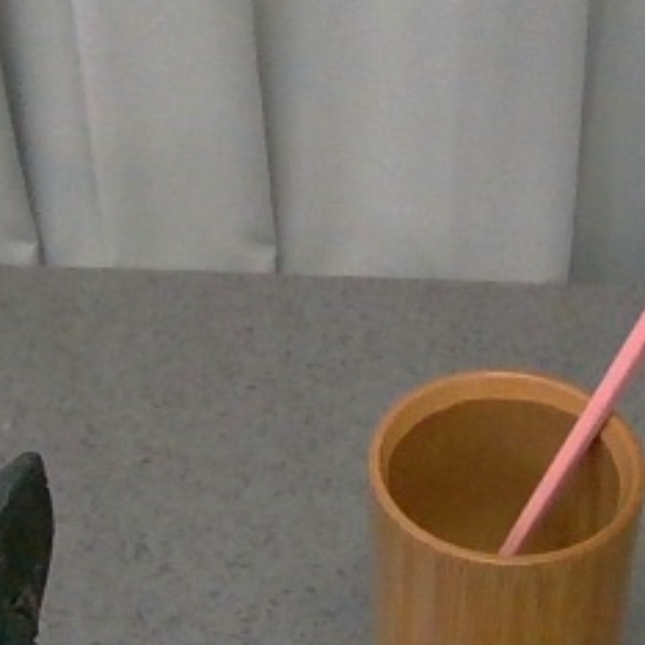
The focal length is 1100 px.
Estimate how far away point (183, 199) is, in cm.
61.8
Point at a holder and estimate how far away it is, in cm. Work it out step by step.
Position in the image: (505, 621)
Opposite edges: (376, 603), (621, 603)
Span in pixels = 621 − 376 = 245 px
Actual span ≈ 7.2 cm
Distance from the camera = focal length × actual span ÷ span in pixels = 1100 × 7.2 ÷ 245 = 32.3 cm
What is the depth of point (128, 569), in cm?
45.0
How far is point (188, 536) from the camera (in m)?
0.466
